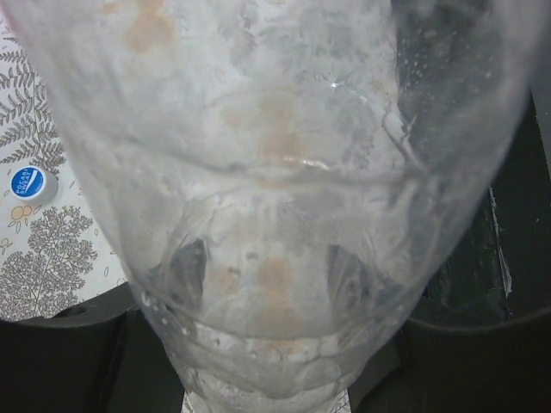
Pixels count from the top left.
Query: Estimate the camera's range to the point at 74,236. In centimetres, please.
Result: Somewhere near 26.8 cm.
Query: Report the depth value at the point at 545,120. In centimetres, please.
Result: Roughly 30.6 cm from the viewpoint.
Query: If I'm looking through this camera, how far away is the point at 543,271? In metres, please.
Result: Approximately 0.272 m.
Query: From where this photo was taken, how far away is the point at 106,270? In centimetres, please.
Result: 26.2 cm, roughly.
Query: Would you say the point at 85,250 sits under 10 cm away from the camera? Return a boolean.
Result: false
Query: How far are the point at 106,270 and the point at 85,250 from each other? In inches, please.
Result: That's roughly 0.9 in.
